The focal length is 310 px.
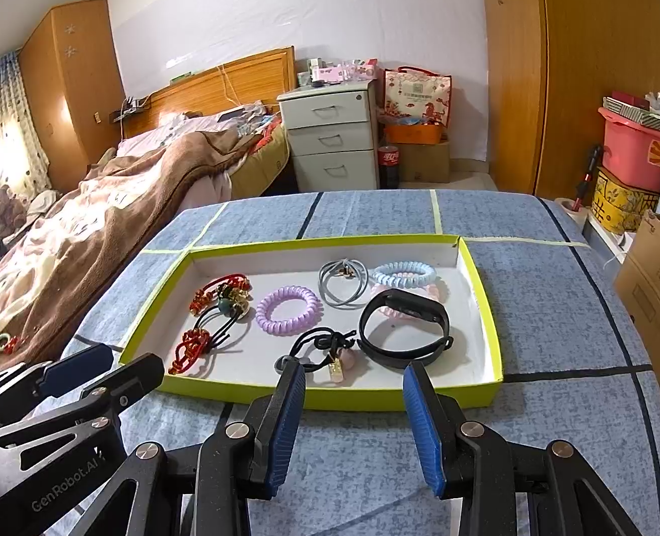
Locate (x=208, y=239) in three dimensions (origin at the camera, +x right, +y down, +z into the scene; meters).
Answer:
(-0.164, -0.040, 0.394)

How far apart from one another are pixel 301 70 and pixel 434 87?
751 mm

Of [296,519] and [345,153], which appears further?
[345,153]

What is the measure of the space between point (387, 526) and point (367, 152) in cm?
137.3

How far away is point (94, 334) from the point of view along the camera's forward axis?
0.910ft

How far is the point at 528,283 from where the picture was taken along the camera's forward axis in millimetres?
239

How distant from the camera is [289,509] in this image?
135 mm

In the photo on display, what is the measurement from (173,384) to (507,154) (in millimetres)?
1398

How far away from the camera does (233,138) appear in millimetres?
1269

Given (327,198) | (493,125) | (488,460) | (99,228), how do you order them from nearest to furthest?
(488,460) → (327,198) → (99,228) → (493,125)

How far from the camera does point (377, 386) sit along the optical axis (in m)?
0.191

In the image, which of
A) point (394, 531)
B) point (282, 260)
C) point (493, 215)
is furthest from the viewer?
point (493, 215)

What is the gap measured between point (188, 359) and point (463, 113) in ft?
5.819

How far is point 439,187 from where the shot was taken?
4.987 ft

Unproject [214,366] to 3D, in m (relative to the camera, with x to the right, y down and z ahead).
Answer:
(-0.093, 0.076, 0.225)

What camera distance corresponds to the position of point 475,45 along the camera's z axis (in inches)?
47.09

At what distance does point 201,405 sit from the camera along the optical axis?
199mm

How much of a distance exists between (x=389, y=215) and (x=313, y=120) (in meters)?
1.076

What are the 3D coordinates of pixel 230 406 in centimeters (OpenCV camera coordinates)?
(-7.2, 9.6, 19.5)

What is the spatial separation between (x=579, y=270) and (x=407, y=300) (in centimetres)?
19.8

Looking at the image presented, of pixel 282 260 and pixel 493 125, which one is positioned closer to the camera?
pixel 282 260

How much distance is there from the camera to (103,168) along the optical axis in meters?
1.581
